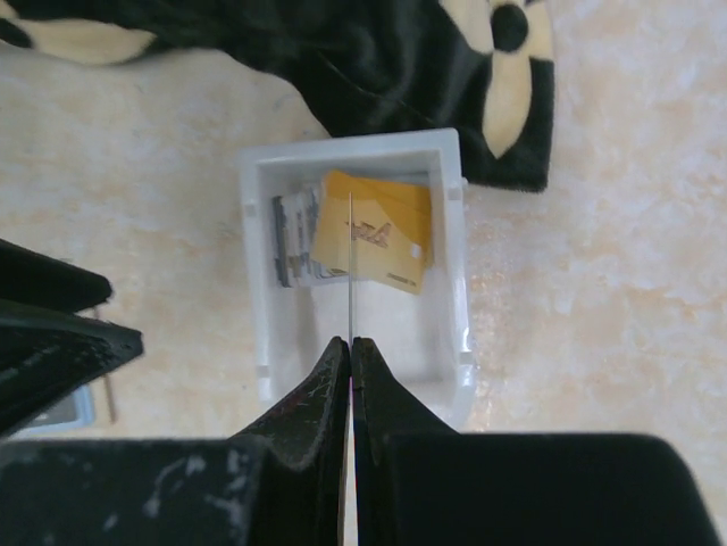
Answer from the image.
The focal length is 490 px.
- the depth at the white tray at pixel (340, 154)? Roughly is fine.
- 27 centimeters
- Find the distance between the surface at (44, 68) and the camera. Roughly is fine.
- 35 centimeters
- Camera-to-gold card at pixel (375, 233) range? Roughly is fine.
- 30 centimeters
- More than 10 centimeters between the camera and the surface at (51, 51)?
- Yes
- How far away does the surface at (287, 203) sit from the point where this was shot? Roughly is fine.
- 28 centimeters
